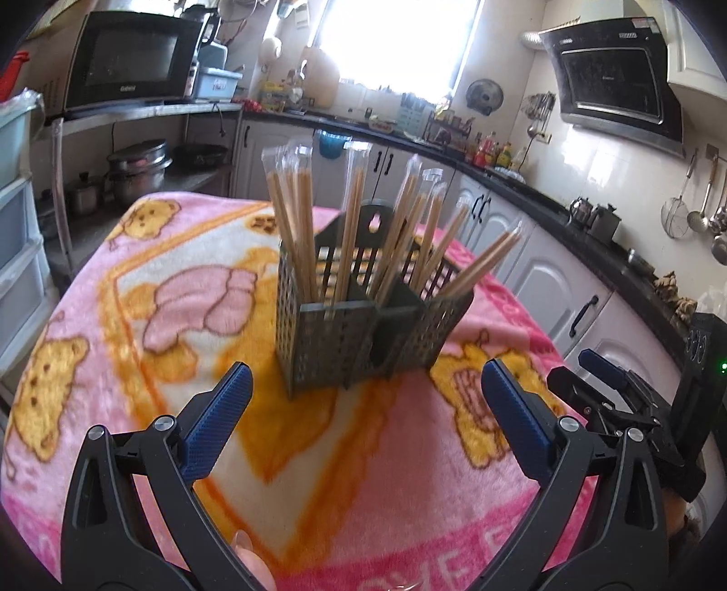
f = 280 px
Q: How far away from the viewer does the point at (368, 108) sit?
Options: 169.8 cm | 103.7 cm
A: 169.8 cm
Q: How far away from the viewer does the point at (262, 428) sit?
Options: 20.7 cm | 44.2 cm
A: 20.7 cm
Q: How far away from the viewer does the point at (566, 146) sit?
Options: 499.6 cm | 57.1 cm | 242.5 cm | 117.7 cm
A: 117.7 cm
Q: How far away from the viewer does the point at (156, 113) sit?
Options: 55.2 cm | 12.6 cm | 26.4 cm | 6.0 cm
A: 55.2 cm
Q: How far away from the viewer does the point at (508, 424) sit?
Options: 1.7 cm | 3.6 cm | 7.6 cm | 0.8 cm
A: 7.6 cm
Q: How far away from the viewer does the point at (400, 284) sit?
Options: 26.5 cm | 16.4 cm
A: 26.5 cm
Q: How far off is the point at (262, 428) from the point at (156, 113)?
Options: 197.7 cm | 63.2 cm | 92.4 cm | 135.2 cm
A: 92.4 cm
